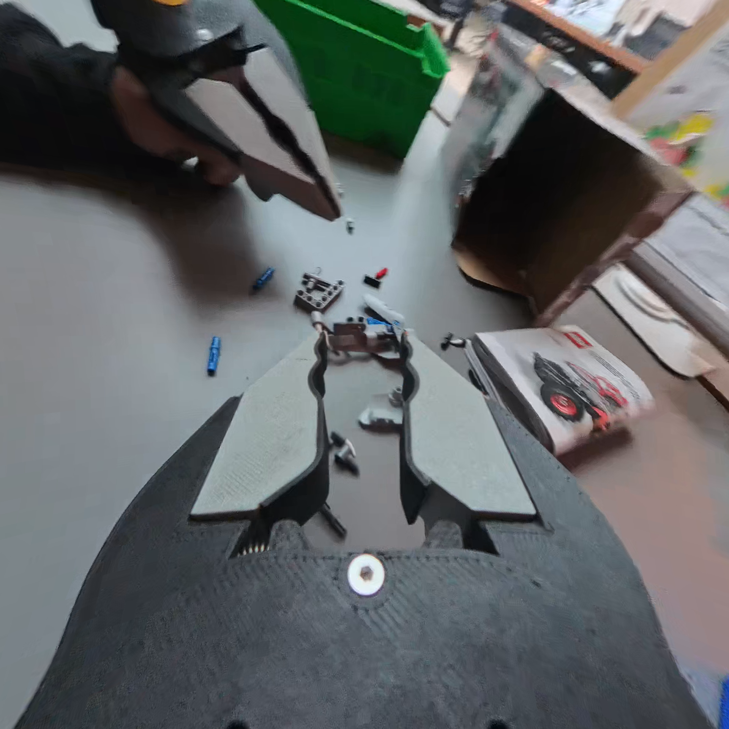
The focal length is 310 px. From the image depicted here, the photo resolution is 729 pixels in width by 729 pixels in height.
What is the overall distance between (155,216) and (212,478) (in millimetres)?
252

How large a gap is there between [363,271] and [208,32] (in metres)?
0.17

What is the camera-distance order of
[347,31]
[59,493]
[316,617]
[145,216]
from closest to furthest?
[316,617] < [59,493] < [145,216] < [347,31]

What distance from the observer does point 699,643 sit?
183 mm

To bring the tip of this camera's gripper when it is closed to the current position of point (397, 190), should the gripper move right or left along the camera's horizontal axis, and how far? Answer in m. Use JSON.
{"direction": "right", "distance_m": 0.041}

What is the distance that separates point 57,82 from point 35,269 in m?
0.14

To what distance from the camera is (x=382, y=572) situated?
0.05 metres

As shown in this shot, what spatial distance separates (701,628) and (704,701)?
37 mm

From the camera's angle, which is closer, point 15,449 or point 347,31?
point 15,449

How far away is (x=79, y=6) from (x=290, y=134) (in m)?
0.46

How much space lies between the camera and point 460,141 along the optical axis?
39.7 centimetres

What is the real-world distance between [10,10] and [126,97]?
0.10 m

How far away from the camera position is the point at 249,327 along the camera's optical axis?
208mm

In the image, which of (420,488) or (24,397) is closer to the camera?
(420,488)

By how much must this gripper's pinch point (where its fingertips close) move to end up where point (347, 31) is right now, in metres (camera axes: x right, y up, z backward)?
(-0.017, 0.327, -0.161)

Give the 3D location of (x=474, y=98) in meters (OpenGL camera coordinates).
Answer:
(0.138, 0.332, -0.382)

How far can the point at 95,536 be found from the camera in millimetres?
131

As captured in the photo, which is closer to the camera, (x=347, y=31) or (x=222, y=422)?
(x=222, y=422)

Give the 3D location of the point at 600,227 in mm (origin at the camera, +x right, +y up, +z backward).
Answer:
(203, 118, -263)

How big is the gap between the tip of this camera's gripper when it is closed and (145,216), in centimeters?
21.0

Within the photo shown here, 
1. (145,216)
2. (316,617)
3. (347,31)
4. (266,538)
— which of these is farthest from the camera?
(347,31)

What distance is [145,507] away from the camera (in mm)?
63

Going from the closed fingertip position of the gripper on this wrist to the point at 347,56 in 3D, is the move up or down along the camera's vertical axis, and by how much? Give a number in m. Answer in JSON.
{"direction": "up", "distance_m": 0.320}

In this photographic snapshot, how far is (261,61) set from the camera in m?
0.18

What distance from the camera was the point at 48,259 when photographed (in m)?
0.19

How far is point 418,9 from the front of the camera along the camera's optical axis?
27.39 inches

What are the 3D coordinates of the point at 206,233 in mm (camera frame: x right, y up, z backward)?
(-125, 104, -242)
